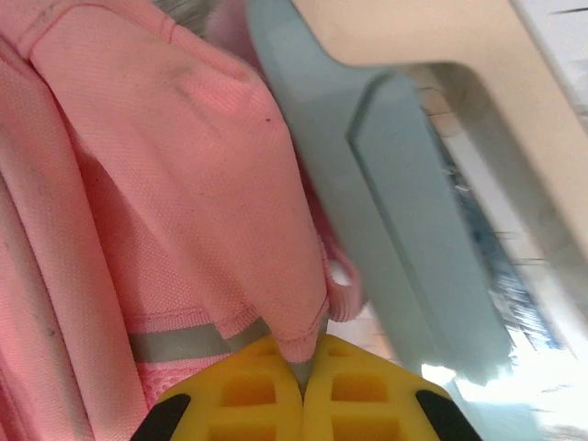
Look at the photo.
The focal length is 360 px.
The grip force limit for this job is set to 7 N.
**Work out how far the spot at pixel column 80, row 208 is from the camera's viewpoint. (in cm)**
9cm

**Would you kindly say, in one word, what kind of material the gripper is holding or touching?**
Fabric

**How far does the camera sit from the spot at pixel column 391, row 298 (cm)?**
9cm

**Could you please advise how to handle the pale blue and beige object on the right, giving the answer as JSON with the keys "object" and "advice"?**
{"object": "pale blue and beige object", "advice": "Approach slowly, avoid knocking it, and grasp it gently by an exposed edge if it needs to be moved."}

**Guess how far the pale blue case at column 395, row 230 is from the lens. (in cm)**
9cm

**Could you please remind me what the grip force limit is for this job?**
The grip force limit for this job is 7 N.

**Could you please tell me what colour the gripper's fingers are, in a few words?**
Yellow

